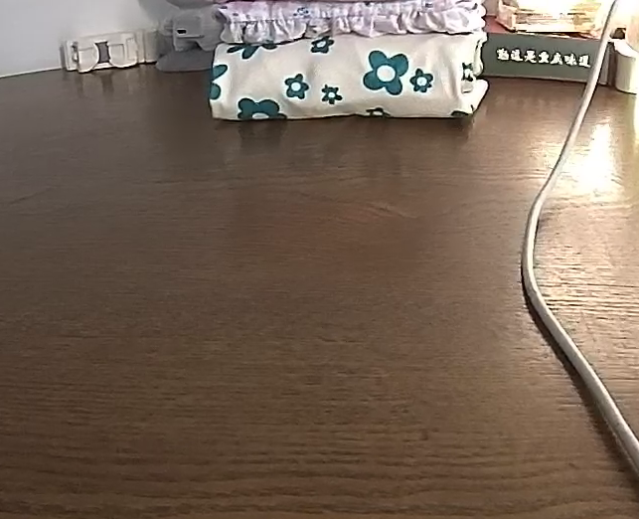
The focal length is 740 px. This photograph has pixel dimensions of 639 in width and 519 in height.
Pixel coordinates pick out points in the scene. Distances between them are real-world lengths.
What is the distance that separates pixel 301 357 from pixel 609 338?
0.359 ft

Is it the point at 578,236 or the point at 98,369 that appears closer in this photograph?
the point at 98,369

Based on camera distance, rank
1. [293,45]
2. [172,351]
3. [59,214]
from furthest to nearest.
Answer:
1. [293,45]
2. [59,214]
3. [172,351]

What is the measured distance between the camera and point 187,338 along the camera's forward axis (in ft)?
0.881

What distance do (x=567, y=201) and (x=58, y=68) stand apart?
2.052 feet

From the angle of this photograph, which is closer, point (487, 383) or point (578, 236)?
point (487, 383)

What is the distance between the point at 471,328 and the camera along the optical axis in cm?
26.0

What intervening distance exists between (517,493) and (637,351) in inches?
3.37

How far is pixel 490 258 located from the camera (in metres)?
0.306

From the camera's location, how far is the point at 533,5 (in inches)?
23.66

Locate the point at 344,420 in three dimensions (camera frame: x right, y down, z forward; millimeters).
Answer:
(7, 48, 221)

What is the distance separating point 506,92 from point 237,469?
411mm

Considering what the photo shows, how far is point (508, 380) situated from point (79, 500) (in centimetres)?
13.9

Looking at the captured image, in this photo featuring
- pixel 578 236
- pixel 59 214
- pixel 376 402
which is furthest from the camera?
pixel 59 214

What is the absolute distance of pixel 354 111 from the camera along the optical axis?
1.570 feet

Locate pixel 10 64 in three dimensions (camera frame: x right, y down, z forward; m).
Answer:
(-0.356, -0.236, 0.786)

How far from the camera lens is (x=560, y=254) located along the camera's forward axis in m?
0.307

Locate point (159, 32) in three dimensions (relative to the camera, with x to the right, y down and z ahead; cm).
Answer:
(-16.1, -23.0, 70.8)

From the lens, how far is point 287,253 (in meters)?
0.321

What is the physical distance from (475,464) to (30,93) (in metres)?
0.616

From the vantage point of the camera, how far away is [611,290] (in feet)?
0.912

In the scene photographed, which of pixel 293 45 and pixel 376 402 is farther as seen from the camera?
pixel 293 45

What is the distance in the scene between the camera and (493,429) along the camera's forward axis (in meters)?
0.211
